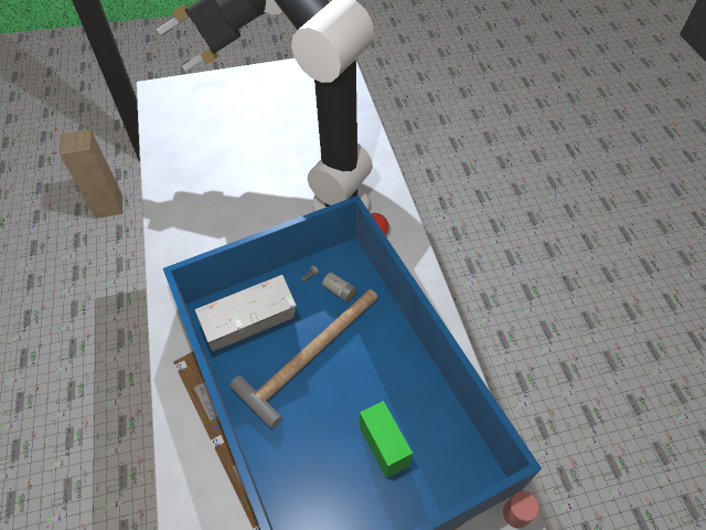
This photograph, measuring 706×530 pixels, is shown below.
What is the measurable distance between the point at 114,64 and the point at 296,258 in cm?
153.4

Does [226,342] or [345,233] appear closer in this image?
[226,342]

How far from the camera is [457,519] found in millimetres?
850

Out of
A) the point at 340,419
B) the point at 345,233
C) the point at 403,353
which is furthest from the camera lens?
the point at 345,233

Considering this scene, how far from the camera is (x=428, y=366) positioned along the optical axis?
3.539 ft

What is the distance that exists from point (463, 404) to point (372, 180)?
0.574 metres

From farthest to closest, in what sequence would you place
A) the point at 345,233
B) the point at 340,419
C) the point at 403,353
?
the point at 345,233 → the point at 403,353 → the point at 340,419

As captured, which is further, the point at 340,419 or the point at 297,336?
the point at 297,336

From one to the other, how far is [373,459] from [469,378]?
0.213 m

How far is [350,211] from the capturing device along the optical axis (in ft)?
3.854

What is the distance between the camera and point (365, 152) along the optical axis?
1.187 metres

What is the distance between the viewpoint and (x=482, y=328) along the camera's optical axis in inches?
85.48

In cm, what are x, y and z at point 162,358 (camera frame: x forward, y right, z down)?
(109.5, -35.8, 17.5)

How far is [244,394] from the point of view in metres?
1.021

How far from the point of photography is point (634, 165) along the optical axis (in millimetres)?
2659

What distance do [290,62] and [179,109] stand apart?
1.112 ft

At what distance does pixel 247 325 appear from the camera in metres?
1.023

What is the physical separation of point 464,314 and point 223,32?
1.399 meters

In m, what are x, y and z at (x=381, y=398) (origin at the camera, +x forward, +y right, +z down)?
(1.043, 0.050, 0.238)

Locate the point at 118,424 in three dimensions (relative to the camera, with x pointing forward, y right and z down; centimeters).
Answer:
(196.1, -78.9, 53.7)

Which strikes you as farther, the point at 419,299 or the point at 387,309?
the point at 387,309

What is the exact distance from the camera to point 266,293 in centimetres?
104.5

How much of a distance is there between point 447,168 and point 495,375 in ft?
3.349
